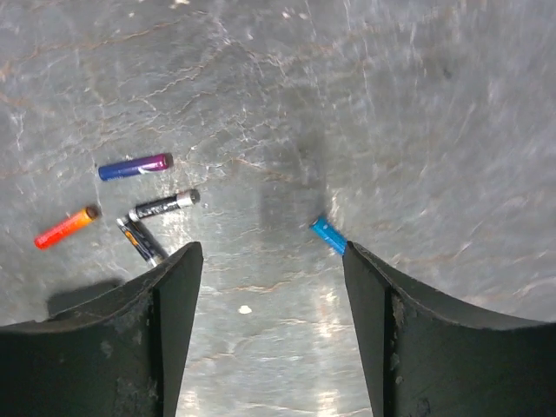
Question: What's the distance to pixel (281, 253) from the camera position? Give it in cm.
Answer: ~23 centimeters

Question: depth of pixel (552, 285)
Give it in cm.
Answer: ~23 centimeters

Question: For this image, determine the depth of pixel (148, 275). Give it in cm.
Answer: ~11 centimeters

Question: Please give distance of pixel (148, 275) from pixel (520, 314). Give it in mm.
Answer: ~256 millimeters

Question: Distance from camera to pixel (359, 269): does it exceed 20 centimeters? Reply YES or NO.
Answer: NO

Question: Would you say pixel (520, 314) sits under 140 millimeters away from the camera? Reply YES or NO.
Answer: NO

